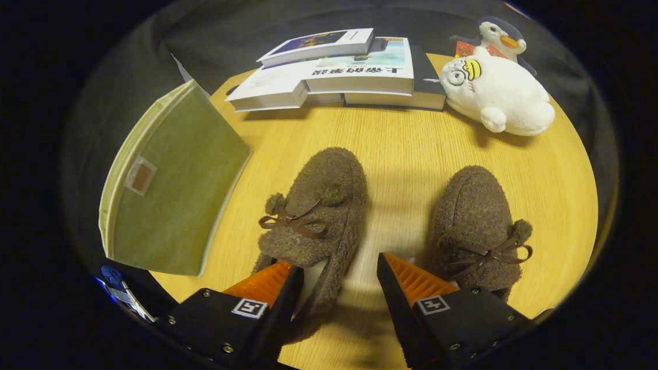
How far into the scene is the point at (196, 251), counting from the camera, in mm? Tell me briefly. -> Estimated at 221 millimetres.
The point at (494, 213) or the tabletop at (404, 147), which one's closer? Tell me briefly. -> The nearer one is the point at (494, 213).
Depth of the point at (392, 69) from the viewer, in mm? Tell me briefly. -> It's about 214 millimetres away.
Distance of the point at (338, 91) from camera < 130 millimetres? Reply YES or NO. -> NO
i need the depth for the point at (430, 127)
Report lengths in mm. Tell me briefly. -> Its depth is about 241 millimetres.
